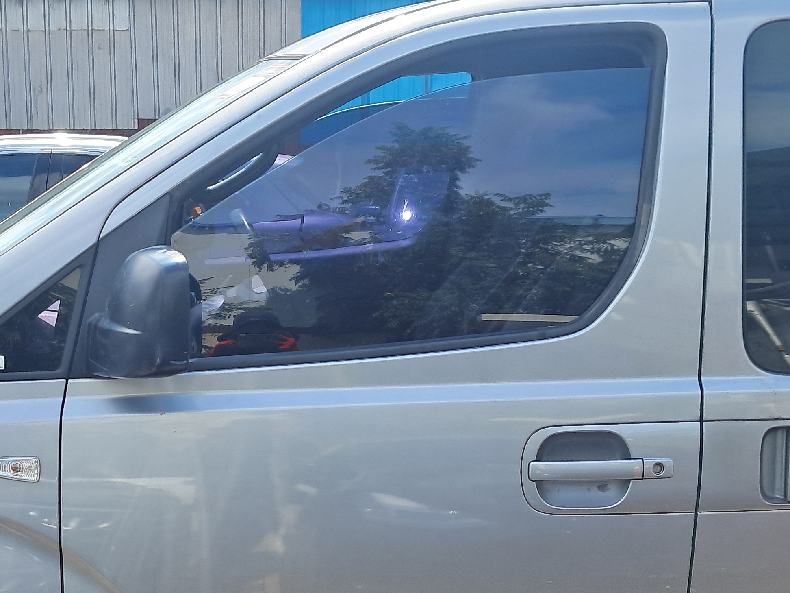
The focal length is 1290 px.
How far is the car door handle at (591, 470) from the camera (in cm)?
212.6
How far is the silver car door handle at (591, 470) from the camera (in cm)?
212.6
